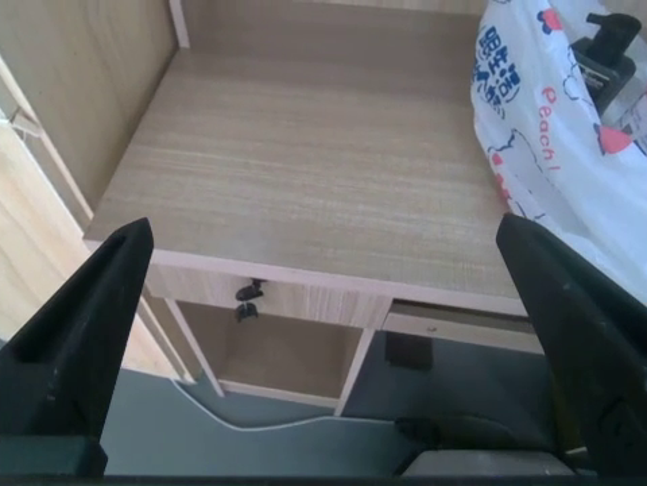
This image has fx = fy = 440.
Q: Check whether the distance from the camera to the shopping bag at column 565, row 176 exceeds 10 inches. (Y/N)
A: Y
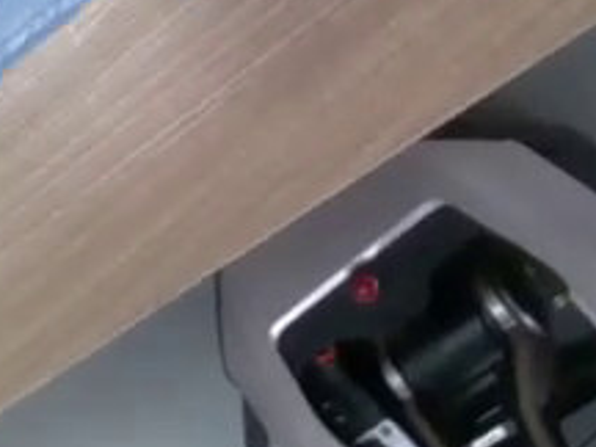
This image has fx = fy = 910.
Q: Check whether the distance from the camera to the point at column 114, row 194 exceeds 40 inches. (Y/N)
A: N
